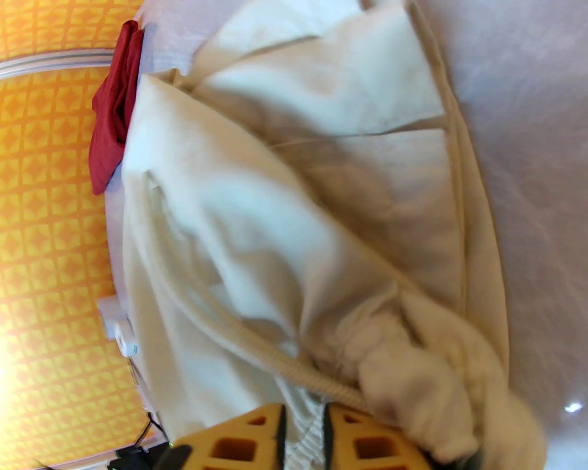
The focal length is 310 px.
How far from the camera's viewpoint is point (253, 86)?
0.365 ft

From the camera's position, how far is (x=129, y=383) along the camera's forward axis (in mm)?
672

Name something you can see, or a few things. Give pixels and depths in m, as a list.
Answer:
- drawstring (276, 357): 0.091 m

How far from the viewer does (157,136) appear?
127 millimetres

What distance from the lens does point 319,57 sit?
9.1 cm

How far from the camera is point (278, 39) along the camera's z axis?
108 mm

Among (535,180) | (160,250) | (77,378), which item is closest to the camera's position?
(535,180)

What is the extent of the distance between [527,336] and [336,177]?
0.08 meters

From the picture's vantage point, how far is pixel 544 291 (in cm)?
6.2

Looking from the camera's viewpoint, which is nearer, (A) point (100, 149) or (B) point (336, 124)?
(B) point (336, 124)

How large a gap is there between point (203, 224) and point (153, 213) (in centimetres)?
4.6

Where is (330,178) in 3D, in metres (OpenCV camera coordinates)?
(0.012, -0.024, 0.101)

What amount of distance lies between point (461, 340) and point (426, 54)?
0.270 feet

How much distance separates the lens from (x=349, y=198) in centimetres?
9.7

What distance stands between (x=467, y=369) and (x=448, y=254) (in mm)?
32

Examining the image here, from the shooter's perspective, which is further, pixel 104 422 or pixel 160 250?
pixel 104 422

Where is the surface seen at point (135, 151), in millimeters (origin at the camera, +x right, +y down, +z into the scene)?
(-88, -55, 145)

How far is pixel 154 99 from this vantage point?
5.19 inches
